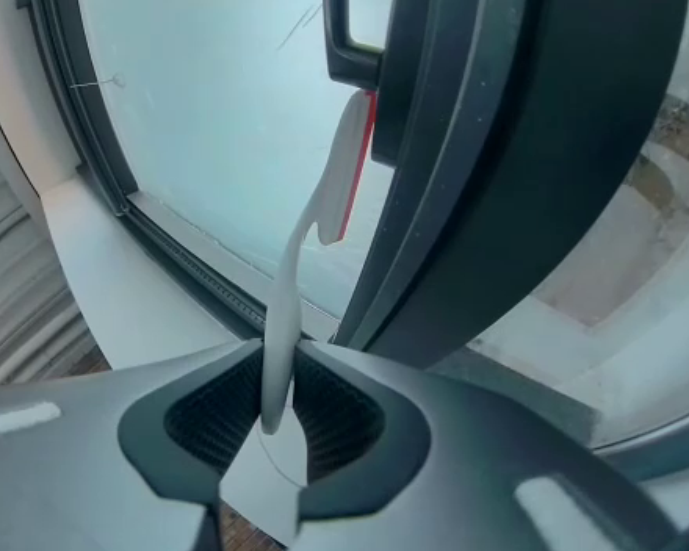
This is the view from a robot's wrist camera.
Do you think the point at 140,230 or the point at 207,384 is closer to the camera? the point at 207,384
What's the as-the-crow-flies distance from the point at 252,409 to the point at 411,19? about 19.3 centimeters
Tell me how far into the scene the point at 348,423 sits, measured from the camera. about 8.0 centimeters
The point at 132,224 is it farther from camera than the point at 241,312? yes
